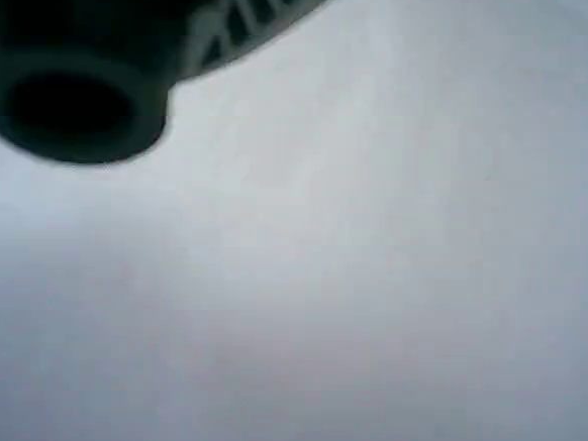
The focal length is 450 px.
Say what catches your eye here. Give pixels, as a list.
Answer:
- black sleeve (73, 108)

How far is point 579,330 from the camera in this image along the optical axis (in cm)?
18.6

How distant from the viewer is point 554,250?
17.3 centimetres

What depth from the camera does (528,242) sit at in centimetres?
17.2

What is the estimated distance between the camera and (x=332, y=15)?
14.5 centimetres
